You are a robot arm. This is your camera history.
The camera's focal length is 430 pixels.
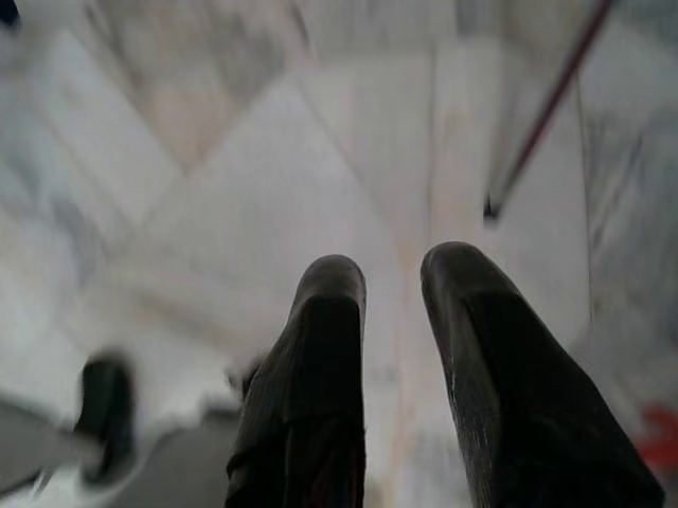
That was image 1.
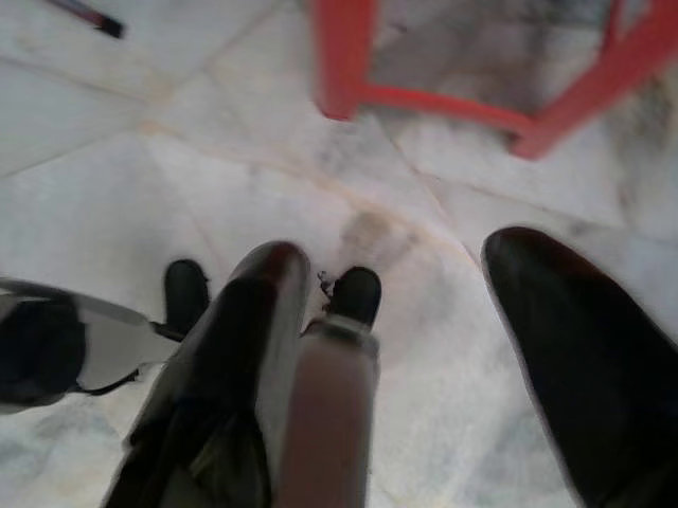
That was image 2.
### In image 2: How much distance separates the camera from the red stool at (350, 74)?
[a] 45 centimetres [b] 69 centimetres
a

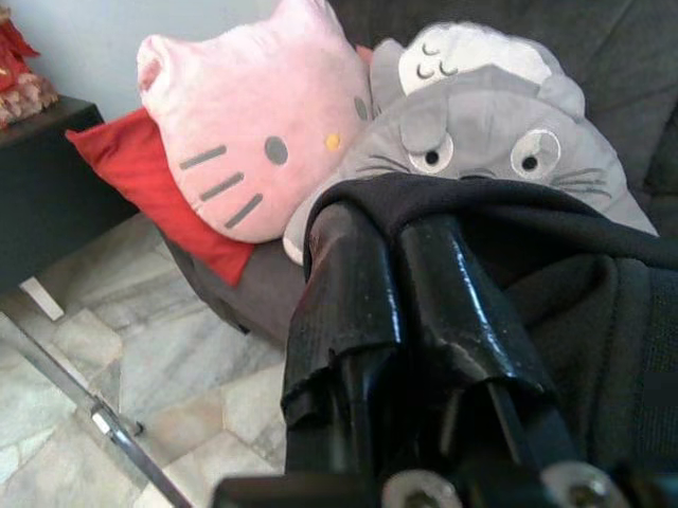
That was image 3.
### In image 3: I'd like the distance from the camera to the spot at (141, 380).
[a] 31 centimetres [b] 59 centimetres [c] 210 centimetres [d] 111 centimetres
d

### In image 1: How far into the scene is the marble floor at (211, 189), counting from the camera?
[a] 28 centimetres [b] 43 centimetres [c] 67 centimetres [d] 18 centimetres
c

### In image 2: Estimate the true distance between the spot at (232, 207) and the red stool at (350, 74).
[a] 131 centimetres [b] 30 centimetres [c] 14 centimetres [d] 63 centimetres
b

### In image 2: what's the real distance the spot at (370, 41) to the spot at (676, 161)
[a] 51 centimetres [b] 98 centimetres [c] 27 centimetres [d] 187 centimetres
a

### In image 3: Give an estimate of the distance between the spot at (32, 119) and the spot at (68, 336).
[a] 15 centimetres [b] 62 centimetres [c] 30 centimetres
b

